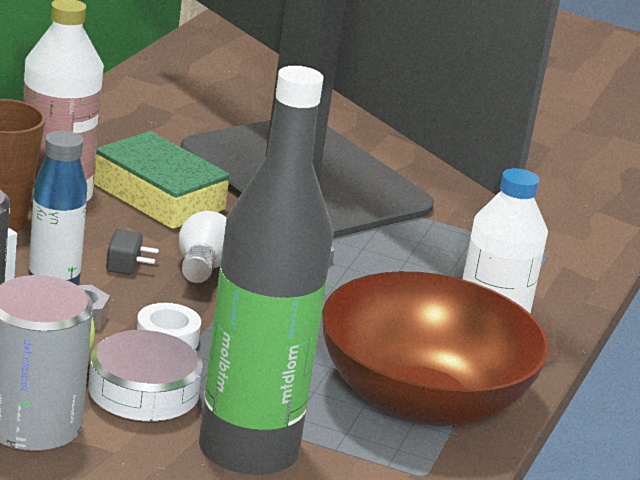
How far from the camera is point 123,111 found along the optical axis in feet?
6.125

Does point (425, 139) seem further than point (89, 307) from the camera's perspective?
Yes

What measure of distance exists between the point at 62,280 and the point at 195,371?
0.129 m

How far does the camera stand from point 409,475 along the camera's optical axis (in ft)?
4.482

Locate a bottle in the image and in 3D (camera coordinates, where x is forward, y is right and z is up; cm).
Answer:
(59, 209), at (148.8, -21.1, 2.5)

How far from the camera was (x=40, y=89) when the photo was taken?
1.615 metres

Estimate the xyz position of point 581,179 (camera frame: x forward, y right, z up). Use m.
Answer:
(1.870, 0.266, 0.062)

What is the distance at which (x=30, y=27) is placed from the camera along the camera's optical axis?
84.90 inches

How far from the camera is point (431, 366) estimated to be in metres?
1.498

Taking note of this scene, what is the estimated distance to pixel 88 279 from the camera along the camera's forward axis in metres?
1.558

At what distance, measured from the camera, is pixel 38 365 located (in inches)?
50.75

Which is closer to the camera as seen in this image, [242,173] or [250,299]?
[250,299]

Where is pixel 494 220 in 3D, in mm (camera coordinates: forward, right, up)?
(1500, 142, 16)

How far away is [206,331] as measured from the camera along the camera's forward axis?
150.8 cm

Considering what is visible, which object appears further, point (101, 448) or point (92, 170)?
point (92, 170)

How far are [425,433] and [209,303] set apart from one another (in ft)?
0.785

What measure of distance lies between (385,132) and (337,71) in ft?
0.709

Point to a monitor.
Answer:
(406,80)

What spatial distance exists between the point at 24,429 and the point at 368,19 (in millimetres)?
539
